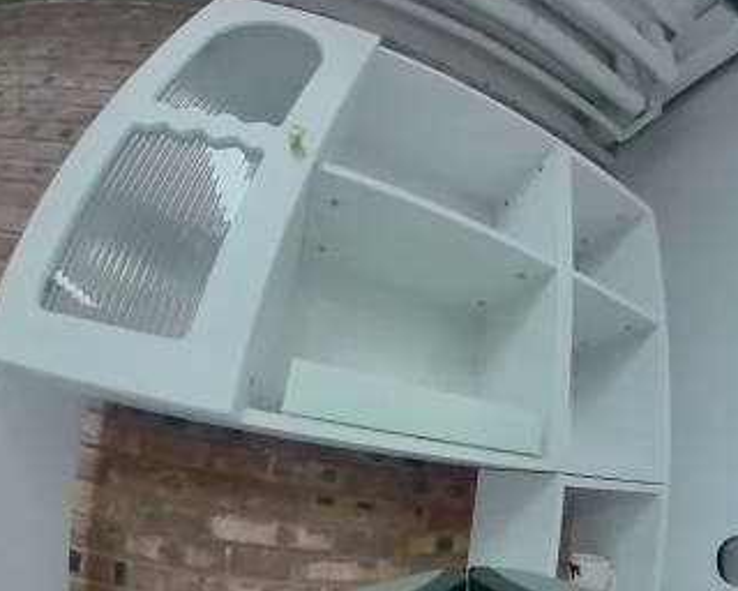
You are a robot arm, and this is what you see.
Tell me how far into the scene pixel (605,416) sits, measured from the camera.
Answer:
0.593 m from the camera.
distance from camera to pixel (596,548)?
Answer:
It's roughly 0.466 m from the lens.
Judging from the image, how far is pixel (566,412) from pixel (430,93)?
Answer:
Approximately 0.622 m.
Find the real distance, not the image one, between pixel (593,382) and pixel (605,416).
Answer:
approx 0.092 m
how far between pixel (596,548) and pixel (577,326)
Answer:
I'd say 0.480 m.
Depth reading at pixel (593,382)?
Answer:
Its depth is about 0.661 m.
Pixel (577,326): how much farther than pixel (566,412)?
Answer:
by 0.238 m
